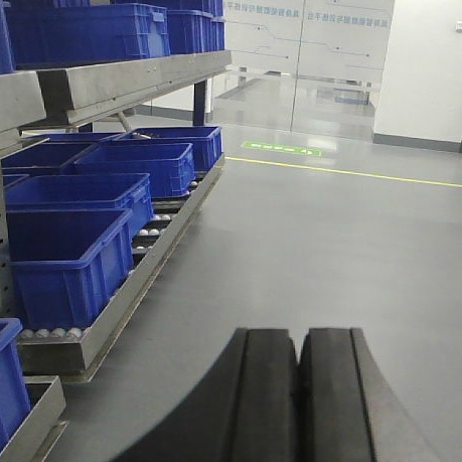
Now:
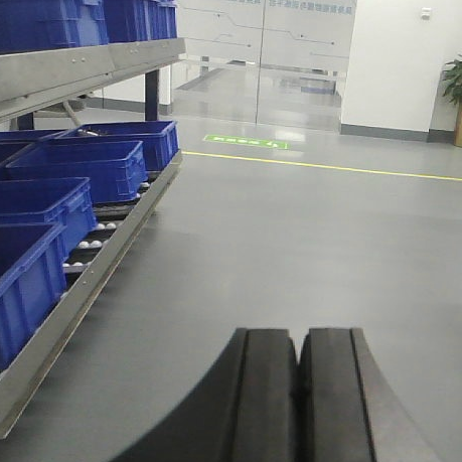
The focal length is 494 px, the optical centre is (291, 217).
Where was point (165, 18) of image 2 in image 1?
[215, 32]
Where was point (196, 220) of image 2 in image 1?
[236, 220]
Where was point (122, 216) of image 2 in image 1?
[175, 210]
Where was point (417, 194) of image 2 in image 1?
[447, 202]
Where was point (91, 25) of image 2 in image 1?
[157, 39]
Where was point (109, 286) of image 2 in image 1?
[162, 273]
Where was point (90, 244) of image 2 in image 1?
[149, 232]
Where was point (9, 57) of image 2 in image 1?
[104, 66]
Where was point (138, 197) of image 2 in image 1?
[188, 194]
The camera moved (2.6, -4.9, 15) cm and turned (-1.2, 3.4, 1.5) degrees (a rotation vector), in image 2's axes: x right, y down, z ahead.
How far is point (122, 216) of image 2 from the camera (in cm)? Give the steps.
Same point in image 1: (175, 210)
Lens distortion: small
With the camera's turn undone = (175, 210) rotated by (1.2, -3.4, -1.5) degrees = (143, 203)
Disparity in x = 143 − 122 = 21 px
Pixels from centre = 143 − 291 = -148 px
Depth = (focal length × move right − pixels from centre × move ahead) / disparity = (494 × 2.6 − (-148) × 15) / 21 = (1284.4 − (-2220)) / 21 = 3504.4 / 21 = 166.9 cm
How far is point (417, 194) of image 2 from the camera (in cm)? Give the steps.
Same point in image 1: (447, 202)
Lens distortion: small
With the camera's turn undone = (447, 202) rotated by (1.2, -3.4, -1.5) degrees = (415, 188)
Disparity in y = 188 − 194 = -6 px, too small to triangulate
Depth ≈ 346.0 cm
